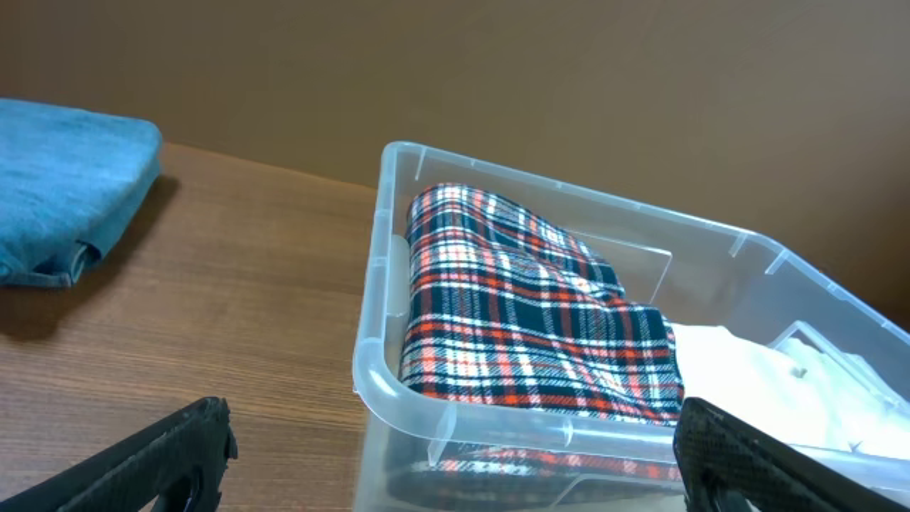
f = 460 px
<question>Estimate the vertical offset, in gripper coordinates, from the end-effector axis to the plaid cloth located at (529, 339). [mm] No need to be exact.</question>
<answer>down by 75 mm</answer>
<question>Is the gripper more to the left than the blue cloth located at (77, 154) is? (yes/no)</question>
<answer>no</answer>
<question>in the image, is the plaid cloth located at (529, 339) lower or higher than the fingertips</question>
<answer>higher</answer>
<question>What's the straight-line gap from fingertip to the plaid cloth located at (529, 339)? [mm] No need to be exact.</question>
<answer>156 mm</answer>
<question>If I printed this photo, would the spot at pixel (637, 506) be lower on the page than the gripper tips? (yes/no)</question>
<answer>yes</answer>
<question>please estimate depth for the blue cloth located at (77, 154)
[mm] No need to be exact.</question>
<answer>380 mm</answer>
